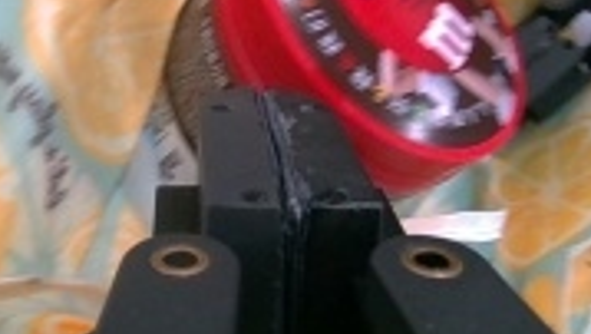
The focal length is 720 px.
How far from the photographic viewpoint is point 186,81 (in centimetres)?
14.1

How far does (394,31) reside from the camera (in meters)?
0.13

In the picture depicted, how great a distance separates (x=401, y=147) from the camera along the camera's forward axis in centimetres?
12.6

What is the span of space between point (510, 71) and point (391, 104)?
38 millimetres

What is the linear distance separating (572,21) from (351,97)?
0.492ft

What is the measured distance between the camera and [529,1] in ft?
0.79

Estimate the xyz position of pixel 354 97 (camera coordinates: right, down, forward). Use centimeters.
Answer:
(0.9, -1.2, 12.2)

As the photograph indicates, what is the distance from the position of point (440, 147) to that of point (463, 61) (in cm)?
2.1

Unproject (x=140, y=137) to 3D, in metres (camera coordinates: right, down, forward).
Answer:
(-0.033, -0.006, 0.147)

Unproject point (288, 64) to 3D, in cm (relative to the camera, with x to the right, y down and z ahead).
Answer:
(-0.1, -1.7, 12.1)

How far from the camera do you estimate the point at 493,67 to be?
0.15 meters

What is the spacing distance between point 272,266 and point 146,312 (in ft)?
0.06

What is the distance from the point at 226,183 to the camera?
0.08m

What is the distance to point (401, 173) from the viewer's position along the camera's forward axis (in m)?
0.13

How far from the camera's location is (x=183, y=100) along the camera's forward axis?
0.470 ft

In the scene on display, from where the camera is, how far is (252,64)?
0.12 metres
